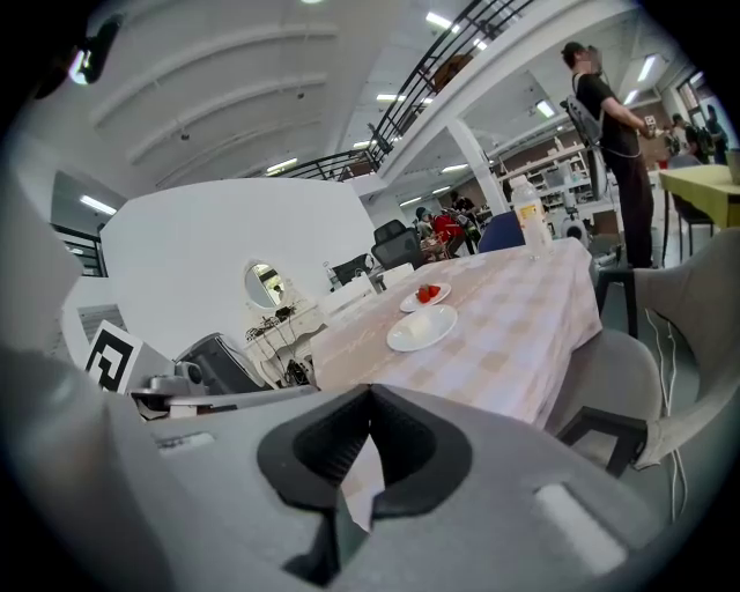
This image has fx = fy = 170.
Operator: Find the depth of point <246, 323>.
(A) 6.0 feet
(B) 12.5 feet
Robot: A
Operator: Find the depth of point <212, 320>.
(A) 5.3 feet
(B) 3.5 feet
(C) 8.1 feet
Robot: A
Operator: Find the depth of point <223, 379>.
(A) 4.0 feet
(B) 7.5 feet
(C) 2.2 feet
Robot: A
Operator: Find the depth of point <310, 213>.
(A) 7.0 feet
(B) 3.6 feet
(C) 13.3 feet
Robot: A
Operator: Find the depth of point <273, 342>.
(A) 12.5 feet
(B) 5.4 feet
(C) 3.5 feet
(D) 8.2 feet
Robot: B
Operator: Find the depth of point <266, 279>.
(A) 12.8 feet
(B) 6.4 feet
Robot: B
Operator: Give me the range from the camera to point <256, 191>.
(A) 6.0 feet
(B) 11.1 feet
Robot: A
